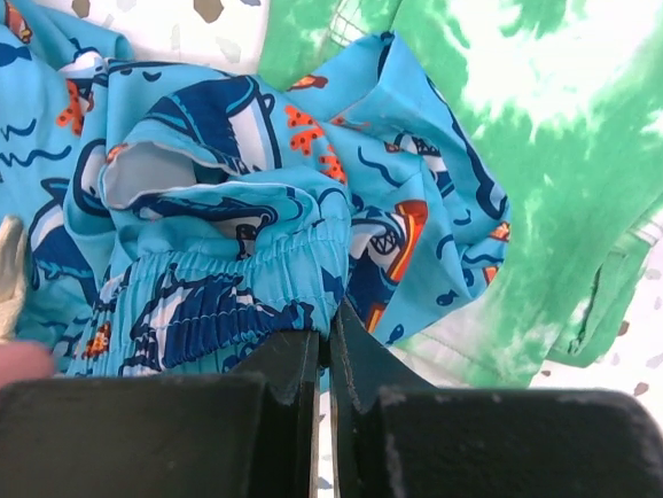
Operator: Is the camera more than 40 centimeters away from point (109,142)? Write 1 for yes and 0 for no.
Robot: 0
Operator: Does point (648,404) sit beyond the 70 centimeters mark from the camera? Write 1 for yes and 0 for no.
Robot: 0
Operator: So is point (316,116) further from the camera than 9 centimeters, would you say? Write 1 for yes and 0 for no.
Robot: 1
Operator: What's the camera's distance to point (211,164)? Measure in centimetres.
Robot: 15.2
